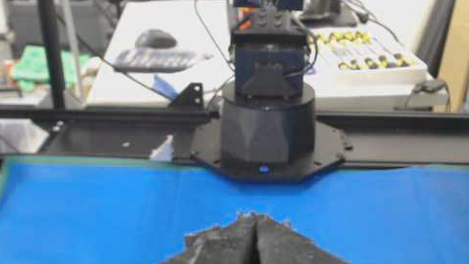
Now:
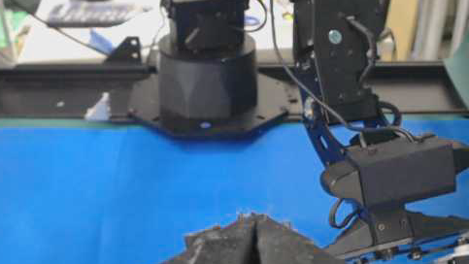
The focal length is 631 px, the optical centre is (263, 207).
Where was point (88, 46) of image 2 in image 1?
[153, 90]
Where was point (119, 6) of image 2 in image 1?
[182, 53]
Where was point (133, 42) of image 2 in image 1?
[196, 88]
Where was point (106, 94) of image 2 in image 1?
[170, 137]
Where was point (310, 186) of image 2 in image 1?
[364, 232]
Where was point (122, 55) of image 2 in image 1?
[185, 100]
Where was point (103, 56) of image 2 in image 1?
[167, 101]
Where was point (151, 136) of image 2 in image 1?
[212, 177]
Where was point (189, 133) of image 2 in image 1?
[248, 176]
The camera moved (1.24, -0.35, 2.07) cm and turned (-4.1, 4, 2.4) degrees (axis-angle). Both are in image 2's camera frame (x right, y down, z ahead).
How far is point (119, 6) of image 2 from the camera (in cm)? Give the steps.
Same point in image 1: (182, 53)
Lens distortion: small
Without the rotation = (182, 53) rotated by (4.1, -4, -2.4) degrees = (127, 7)
Parallax in x = 127 − 119 = 8 px, too small to triangulate
Depth ≈ 128.0 cm
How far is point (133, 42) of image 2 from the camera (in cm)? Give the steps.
Same point in image 1: (196, 88)
Lens distortion: small
Without the rotation = (196, 88) rotated by (4.1, -4, -2.4) degrees = (144, 43)
Parallax in x = 144 − 133 = 11 px
Pixels from centre = 144 − 263 = -119 px
Depth = (focal length × move right − pixels from centre × move ahead) / parallax = (631 × 1.24 − (-119) × 2.07) / 11 = (782.44 − (-246.33)) / 11 = 1028.77 / 11 = 93.5 cm
